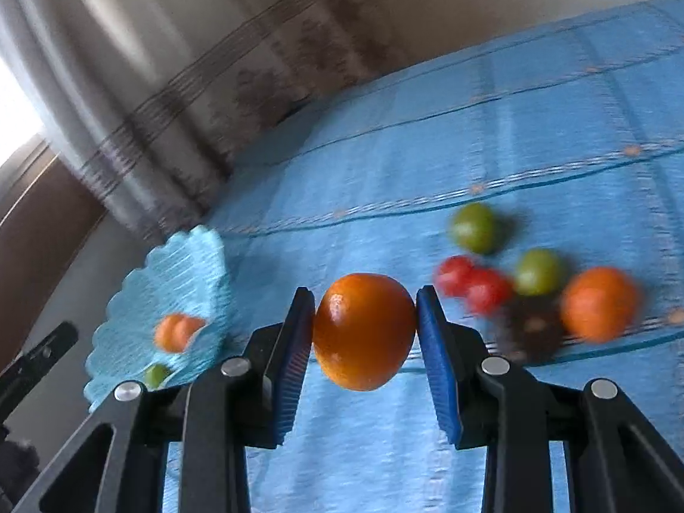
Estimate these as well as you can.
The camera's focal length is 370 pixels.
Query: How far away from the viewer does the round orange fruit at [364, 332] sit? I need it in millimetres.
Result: 109 mm.
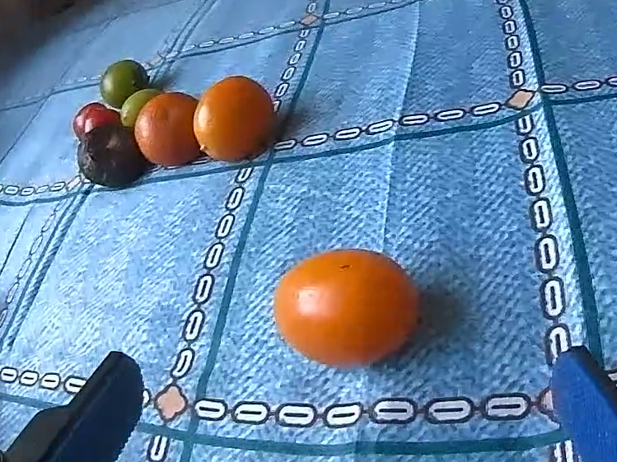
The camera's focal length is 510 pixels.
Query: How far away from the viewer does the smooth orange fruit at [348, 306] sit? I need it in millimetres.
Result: 132 mm.
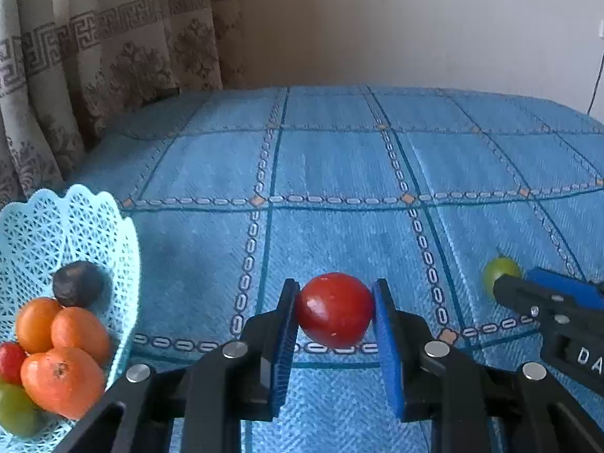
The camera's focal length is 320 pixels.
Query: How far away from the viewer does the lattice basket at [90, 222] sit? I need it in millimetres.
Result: 189 mm.
